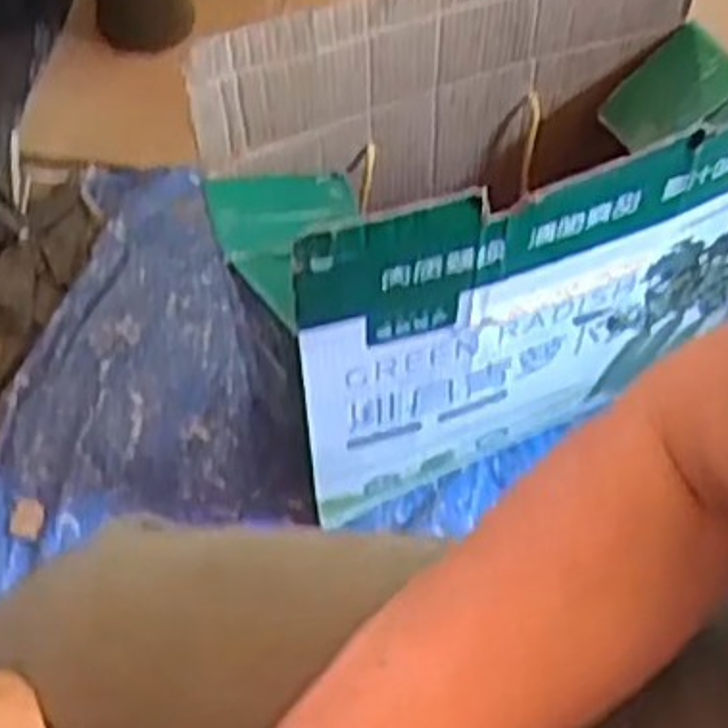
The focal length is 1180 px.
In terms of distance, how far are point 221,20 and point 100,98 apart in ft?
0.492

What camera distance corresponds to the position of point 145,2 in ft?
3.609

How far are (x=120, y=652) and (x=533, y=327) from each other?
38.9 cm

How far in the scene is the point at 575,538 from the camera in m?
0.398

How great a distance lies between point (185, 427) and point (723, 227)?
42.7 cm

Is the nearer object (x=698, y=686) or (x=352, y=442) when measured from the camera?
(x=698, y=686)

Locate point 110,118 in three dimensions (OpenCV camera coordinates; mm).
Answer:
(-233, -227, 1107)

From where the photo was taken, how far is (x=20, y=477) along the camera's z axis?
2.976ft

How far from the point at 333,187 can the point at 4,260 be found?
365mm

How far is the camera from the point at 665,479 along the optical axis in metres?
0.396

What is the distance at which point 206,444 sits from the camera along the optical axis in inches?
36.16

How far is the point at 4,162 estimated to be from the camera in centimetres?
108.4

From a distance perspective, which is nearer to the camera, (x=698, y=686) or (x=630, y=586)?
(x=630, y=586)

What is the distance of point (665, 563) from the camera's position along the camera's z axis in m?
0.395

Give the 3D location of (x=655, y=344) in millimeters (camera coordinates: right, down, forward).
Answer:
(211, -14, 842)

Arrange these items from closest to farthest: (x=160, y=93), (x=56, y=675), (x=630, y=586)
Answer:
(x=630, y=586)
(x=56, y=675)
(x=160, y=93)

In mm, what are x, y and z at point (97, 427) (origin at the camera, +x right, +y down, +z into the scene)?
(-205, 49, 929)

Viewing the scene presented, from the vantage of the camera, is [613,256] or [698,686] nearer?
[698,686]

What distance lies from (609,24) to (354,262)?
0.889ft

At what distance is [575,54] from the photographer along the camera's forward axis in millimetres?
764

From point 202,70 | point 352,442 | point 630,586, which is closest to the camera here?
point 630,586

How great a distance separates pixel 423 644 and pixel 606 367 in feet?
1.549

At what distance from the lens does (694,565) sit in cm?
40.0
